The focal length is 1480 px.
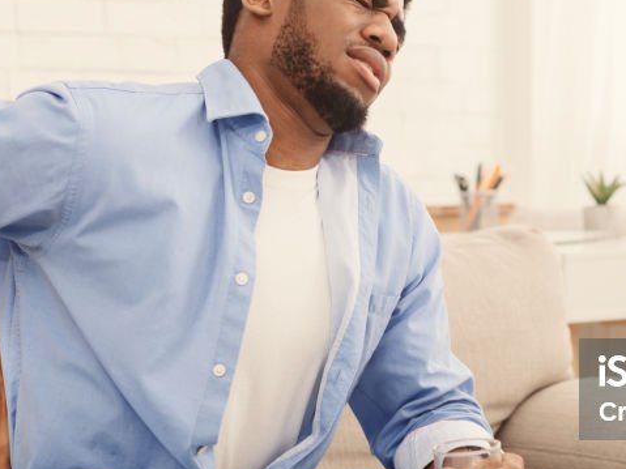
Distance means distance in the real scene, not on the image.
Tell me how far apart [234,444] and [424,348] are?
0.90 ft

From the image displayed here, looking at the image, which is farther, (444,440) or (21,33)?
(21,33)

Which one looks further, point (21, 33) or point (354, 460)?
point (21, 33)

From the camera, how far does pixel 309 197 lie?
1754mm

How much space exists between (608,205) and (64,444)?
196cm

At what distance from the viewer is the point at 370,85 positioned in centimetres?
175

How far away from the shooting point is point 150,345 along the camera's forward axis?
1.60 metres

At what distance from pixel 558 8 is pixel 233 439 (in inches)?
95.8

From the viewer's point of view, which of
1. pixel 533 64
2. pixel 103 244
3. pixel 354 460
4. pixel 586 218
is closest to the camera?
pixel 103 244

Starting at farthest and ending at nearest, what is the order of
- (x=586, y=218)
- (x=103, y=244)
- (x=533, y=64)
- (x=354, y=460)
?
(x=533, y=64) → (x=586, y=218) → (x=354, y=460) → (x=103, y=244)

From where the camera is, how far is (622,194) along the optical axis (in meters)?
3.60

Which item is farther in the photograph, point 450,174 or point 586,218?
point 450,174

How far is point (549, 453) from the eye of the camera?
7.54 ft

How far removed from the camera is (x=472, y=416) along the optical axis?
69.7 inches

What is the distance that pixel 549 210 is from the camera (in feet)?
12.6

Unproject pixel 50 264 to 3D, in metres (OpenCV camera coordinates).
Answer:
(-0.28, 0.03, 1.61)

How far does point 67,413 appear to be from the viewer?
1588mm

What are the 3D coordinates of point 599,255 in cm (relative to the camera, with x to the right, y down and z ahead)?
(57, 4, 293)

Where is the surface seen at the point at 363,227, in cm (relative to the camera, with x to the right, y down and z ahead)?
(6, -1, 177)

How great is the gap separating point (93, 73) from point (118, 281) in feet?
6.52

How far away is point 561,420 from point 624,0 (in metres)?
1.64

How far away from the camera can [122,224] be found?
1614 millimetres

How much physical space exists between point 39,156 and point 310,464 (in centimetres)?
47
